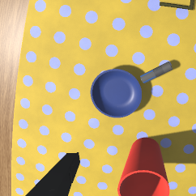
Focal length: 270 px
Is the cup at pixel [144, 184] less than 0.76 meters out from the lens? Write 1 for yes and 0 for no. 1
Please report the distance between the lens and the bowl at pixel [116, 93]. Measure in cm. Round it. ~43 centimeters
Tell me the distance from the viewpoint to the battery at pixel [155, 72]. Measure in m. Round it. ~0.40 meters
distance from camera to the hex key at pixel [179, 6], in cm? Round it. ~37 centimeters
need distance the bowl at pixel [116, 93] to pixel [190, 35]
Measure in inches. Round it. ~6 inches
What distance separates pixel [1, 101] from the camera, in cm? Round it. ~135 centimeters
